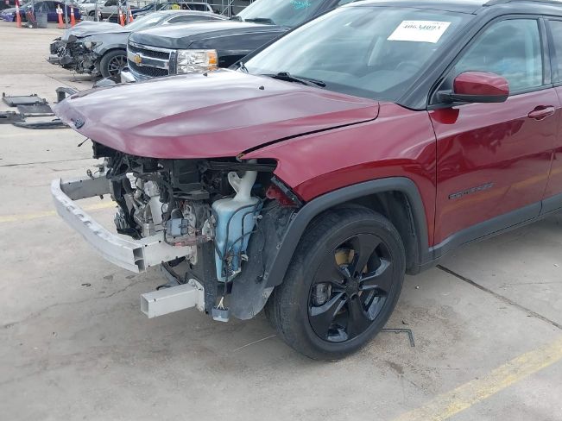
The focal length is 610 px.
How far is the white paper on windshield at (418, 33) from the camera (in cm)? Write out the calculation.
Opposite edges: (387, 40), (450, 23)
Actual size ≈ 39.8 cm
Size in the image = √((450 - 387)² + (40 - 23)²) = 65 px
Depth = focal length · actual size / size in the image = 610 · 39.8 / 65 = 373.5 cm
